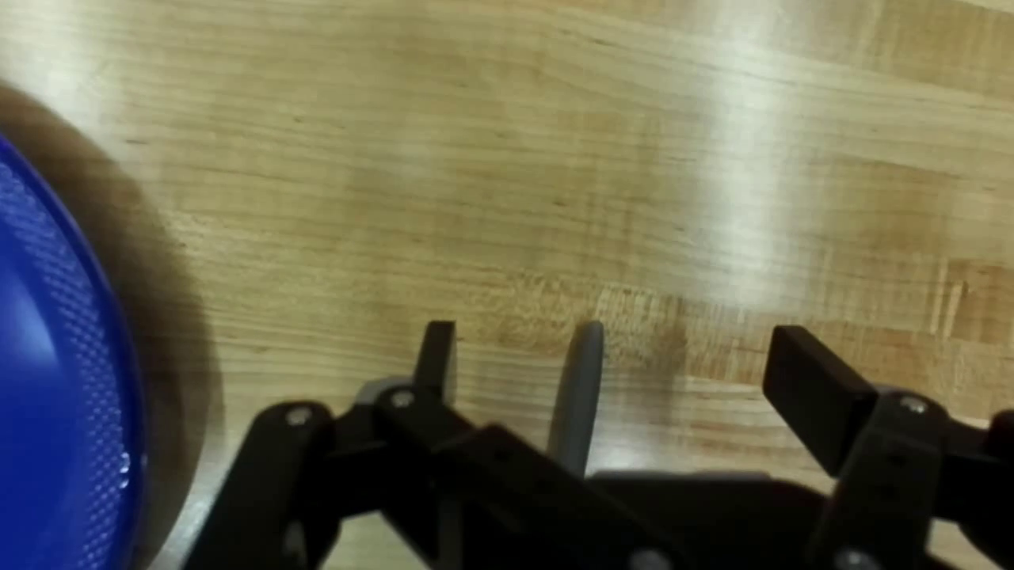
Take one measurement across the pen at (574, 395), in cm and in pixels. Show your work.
Real size ~ 1.3 cm
Opposite edges: (557, 393), (598, 400)
Apparent size = sqrt((598 - 557)**2 + (400 - 393)**2) = 42 px
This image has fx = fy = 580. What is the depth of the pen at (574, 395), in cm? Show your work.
Depth = focal length * real size / apparent size = 580 * 1.3 / 42 = 18.0 cm
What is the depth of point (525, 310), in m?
0.184
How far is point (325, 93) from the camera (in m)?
0.171
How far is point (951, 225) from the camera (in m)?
0.191
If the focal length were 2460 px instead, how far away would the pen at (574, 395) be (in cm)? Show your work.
Depth = focal length * real size / apparent size = 2460 * 1.3 / 42 = 76.1 cm
